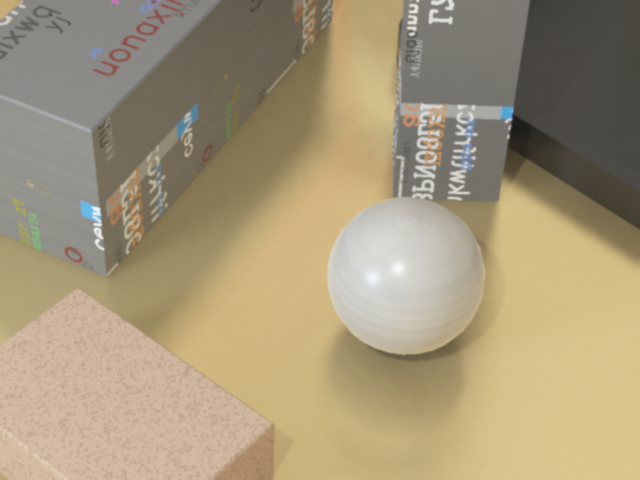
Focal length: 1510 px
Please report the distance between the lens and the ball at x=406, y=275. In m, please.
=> It's roughly 0.515 m from the lens.
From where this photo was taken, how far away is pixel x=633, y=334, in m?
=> 0.565 m from the camera.
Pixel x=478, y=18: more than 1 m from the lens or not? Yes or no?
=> no
